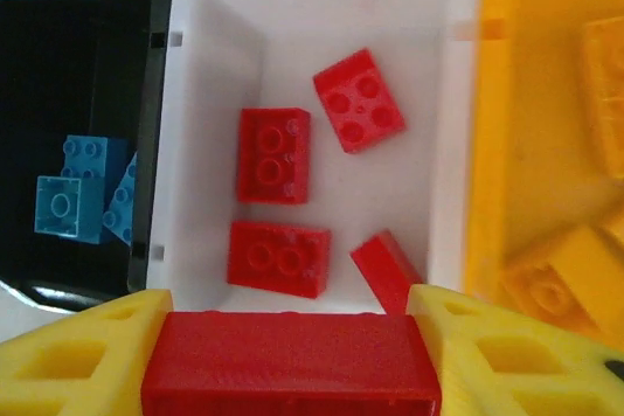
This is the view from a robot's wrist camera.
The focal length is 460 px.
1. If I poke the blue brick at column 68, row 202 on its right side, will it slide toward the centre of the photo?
no
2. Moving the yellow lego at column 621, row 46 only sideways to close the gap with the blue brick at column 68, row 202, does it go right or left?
left
